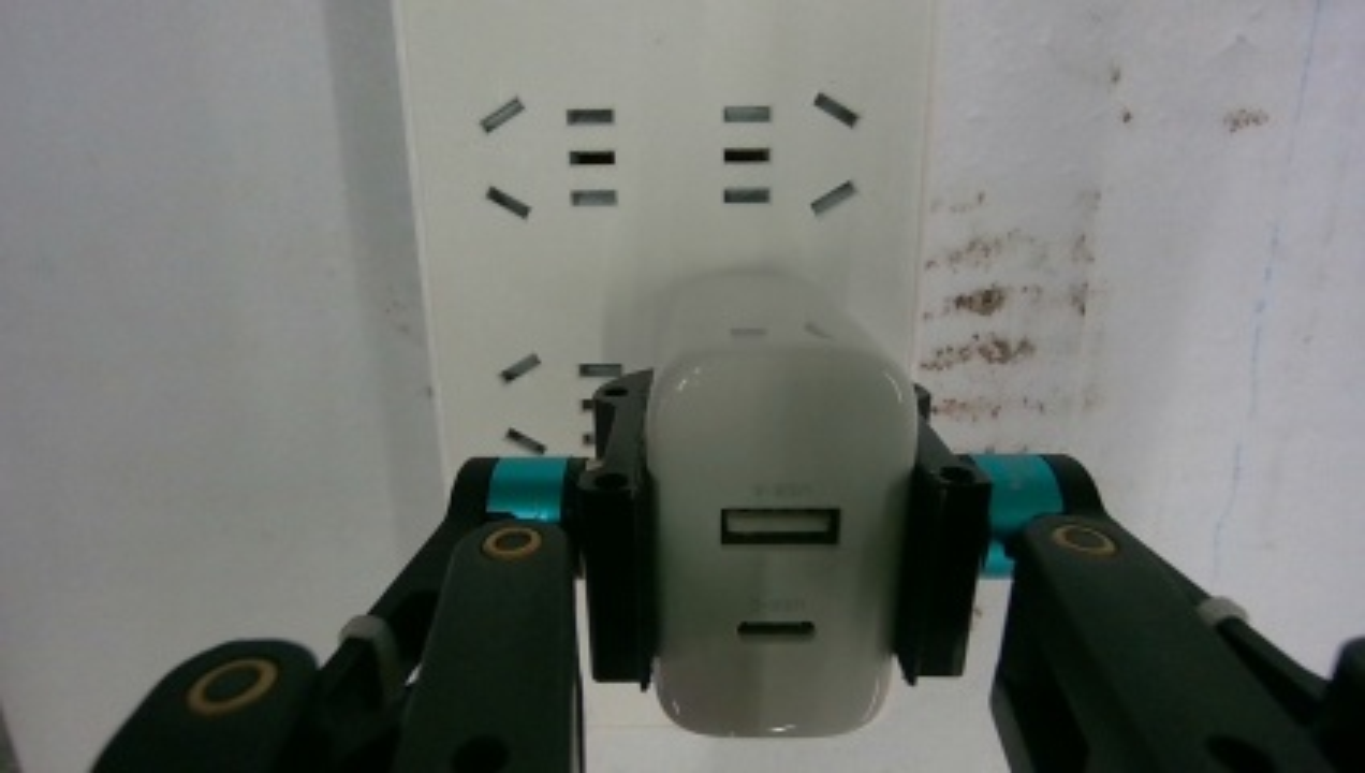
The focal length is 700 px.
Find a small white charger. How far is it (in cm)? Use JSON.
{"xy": [780, 429], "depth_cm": 7.8}
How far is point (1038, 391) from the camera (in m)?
0.153
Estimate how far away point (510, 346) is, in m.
0.123
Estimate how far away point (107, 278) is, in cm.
15.1
